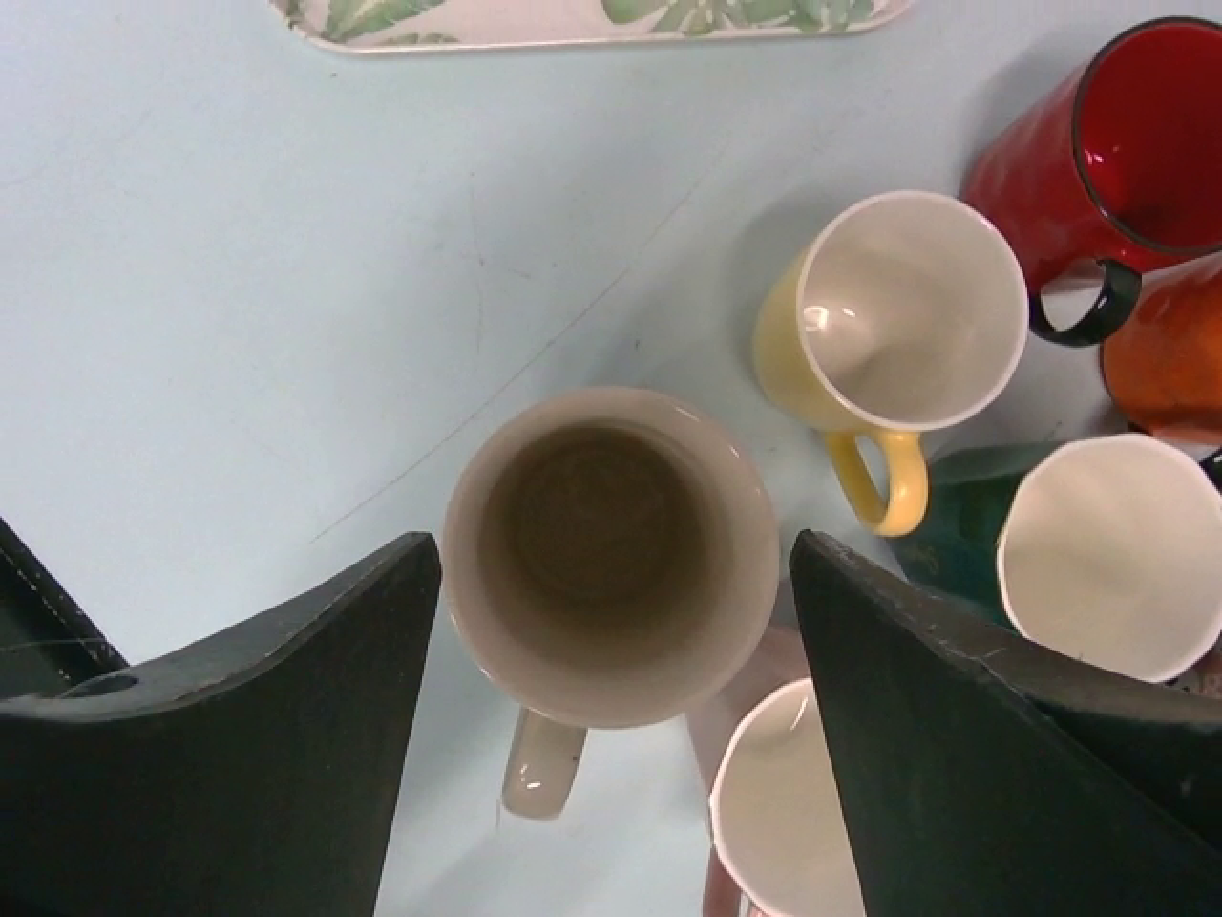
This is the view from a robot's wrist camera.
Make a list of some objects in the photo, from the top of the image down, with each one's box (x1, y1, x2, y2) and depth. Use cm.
red mug: [960, 17, 1222, 346], 34.0 cm
yellow mug: [754, 191, 1027, 537], 31.8 cm
orange mug: [1102, 258, 1222, 445], 31.8 cm
dark green mug: [892, 434, 1222, 682], 28.0 cm

